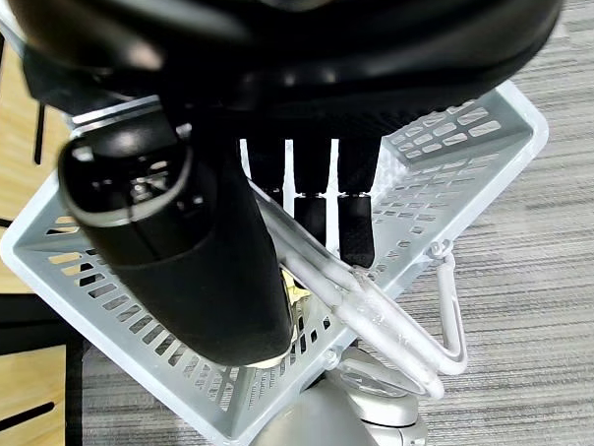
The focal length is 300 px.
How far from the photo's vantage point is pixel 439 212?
10.32 inches

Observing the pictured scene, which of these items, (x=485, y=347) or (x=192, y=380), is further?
(x=485, y=347)

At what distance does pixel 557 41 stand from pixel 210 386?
3.131ft

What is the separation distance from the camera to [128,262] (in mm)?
60

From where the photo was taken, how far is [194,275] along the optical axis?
0.214 feet

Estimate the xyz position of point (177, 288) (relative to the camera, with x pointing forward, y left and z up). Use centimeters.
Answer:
(6.7, 2.7, -1.5)

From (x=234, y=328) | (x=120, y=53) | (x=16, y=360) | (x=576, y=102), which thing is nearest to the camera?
(x=120, y=53)

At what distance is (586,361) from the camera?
532 mm

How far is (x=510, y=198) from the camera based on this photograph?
615 millimetres

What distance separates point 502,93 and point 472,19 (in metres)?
0.24

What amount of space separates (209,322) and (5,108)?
2.301 ft

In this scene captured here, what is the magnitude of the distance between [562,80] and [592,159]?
0.19 metres

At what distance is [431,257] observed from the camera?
0.744 ft

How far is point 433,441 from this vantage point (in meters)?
0.54

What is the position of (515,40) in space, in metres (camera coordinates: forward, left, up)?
(0.052, -0.037, 0.031)

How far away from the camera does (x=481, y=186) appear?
243 mm

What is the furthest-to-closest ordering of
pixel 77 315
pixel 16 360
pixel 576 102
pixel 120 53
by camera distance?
pixel 576 102 → pixel 16 360 → pixel 77 315 → pixel 120 53

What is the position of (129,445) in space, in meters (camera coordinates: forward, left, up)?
(0.592, 0.346, -0.458)

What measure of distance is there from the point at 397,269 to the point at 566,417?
583 mm

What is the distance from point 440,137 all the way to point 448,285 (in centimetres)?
19.5

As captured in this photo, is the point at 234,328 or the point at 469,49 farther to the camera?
the point at 234,328

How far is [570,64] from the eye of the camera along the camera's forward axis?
0.66m

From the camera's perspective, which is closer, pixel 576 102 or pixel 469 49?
pixel 469 49
